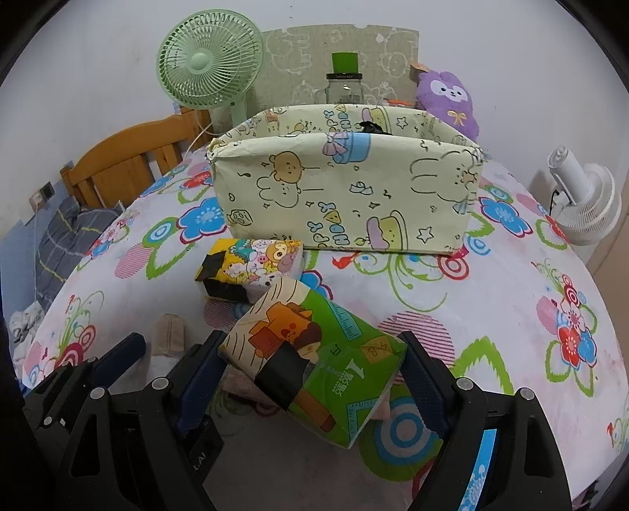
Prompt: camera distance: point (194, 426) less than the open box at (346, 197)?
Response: Yes.

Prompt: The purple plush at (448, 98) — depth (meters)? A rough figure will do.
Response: Approx. 0.35 meters.

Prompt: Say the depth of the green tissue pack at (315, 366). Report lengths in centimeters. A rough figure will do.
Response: Approx. 9 centimeters.

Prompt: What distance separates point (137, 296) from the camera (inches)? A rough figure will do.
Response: Approx. 7 inches.

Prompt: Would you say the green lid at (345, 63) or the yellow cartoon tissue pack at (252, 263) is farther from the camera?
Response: The green lid.

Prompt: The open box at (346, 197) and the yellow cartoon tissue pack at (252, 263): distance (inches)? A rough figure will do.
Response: Approx. 3 inches.

